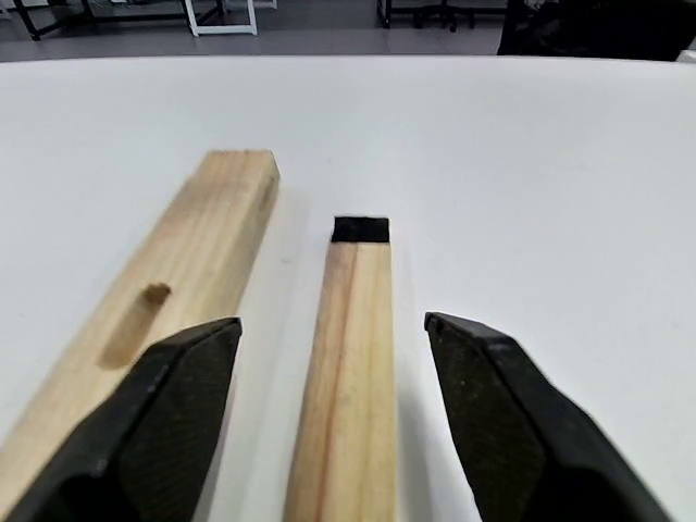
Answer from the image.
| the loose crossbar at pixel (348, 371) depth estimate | 0.10 m |
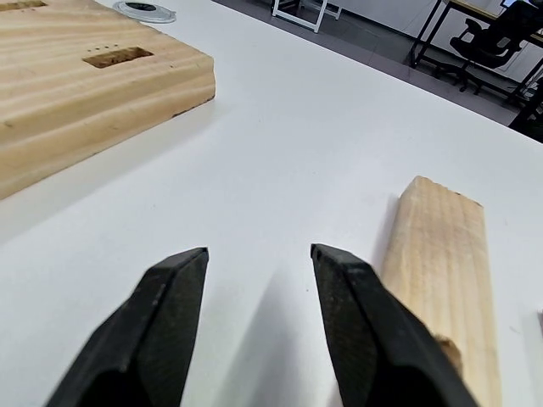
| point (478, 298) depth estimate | 0.13 m |
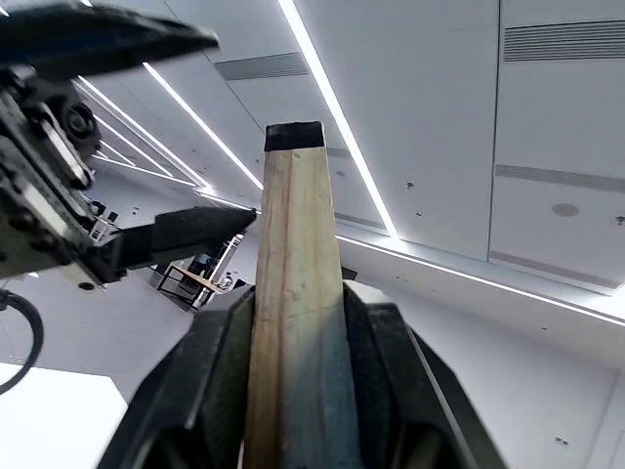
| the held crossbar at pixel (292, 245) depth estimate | 0.11 m |
